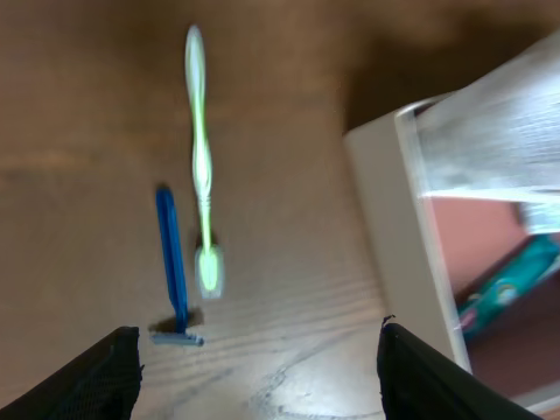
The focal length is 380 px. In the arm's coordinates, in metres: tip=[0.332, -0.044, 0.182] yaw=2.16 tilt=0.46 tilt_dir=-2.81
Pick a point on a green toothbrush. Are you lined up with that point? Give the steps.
Green toothbrush: at (208, 258)
Spot straight below the gripper: (218, 251)
Gap right in the picture ≈ -0.008 m
Gap up in the picture ≈ -0.004 m
Picture right, in the arm's axes = (cos(yaw), sin(yaw)) = (cos(2.16), sin(2.16)) = (-0.556, 0.831)
Picture up, in the arm's axes = (-sin(yaw), cos(yaw)) = (-0.831, -0.556)
Move = gap right · picture right + gap up · picture up = -0.008 · (-0.556, 0.831) + (-0.004) · (-0.831, -0.556) = (0.008, -0.004) m
New position = tip + move = (0.332, -0.044) + (0.008, -0.004) = (0.340, -0.048) m
Length of the move = √(0.008² + (-0.004)²) = 0.009 m
Lined up (within 0.02 m)? 0.009 < 0.02, so yes
